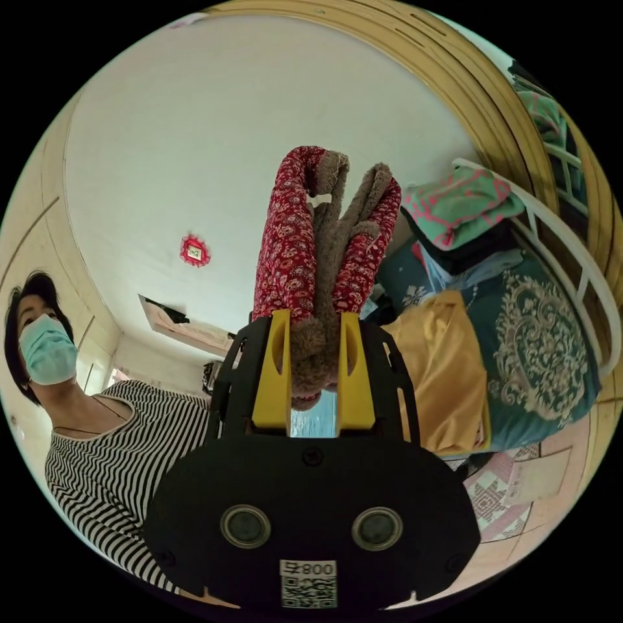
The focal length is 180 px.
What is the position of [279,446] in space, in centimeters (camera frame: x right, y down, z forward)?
(-1.0, 3.9, 4.7)

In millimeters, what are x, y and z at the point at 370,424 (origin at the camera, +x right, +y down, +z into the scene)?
(22, 40, 59)

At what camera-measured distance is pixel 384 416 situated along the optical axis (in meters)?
0.061

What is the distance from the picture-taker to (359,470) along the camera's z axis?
0.041m

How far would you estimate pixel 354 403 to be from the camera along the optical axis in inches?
2.61

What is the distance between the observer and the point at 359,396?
0.068 metres

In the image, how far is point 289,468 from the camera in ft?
0.135

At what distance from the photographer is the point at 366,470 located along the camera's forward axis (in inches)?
1.60

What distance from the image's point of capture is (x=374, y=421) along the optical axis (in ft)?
0.197

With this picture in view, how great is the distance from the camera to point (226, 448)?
0.044m

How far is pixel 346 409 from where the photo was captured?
6.4cm

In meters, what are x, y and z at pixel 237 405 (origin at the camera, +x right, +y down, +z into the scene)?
(-0.030, 0.035, 0.063)

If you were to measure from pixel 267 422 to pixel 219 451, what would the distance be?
0.068ft
